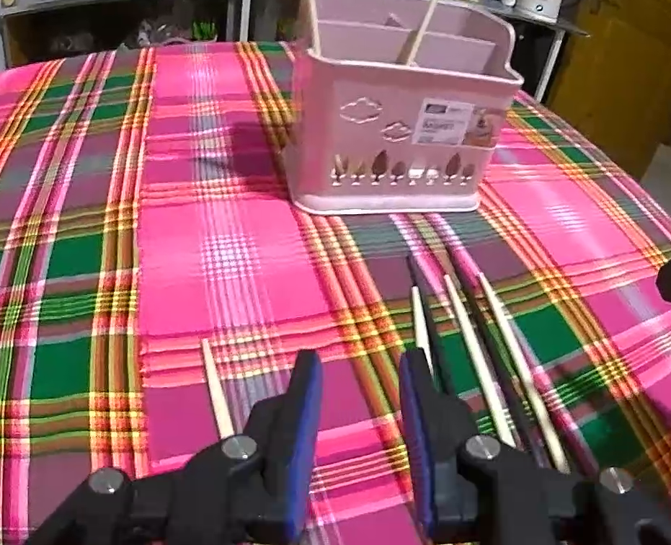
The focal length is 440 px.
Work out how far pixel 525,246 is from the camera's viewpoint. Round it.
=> 31 cm
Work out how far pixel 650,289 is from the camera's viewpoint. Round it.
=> 29 cm
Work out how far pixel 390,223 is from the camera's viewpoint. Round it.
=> 31 cm
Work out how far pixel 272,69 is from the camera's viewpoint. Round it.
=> 48 cm
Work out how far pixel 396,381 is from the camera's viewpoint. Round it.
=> 22 cm
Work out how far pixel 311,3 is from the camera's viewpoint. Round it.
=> 22 cm
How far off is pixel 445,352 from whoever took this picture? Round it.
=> 23 cm
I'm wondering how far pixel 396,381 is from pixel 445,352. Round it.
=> 4 cm
